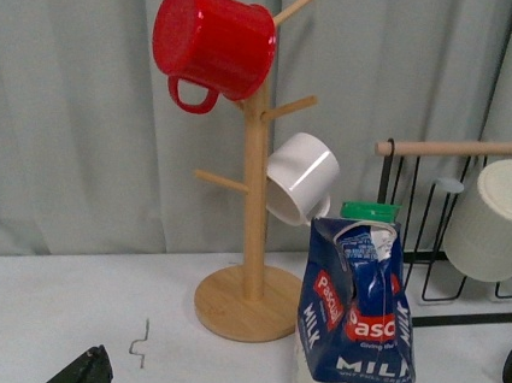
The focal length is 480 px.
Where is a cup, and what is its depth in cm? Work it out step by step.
Pixel: (212, 39)
Edge pixels: (153, 34), (267, 73)
Size in the image = √((267 − 153)² + (73 − 34)²) = 120 px
True size ≈ 8.9 cm
Depth = focal length × true size / size in the image = 480 × 8.9 / 120 = 35.6 cm
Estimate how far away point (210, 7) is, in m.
0.32
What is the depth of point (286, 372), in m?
0.44
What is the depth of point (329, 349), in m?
0.27
